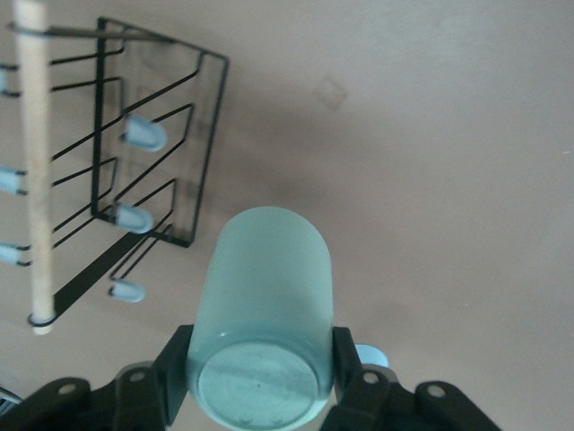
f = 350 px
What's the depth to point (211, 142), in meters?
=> 0.378 meters.
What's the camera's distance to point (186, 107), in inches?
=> 14.3 inches.
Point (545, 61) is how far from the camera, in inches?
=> 12.1 inches.
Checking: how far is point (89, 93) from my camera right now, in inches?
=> 14.7 inches.
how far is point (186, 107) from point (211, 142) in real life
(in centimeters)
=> 4.4 centimeters.
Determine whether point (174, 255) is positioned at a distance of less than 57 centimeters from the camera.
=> Yes.
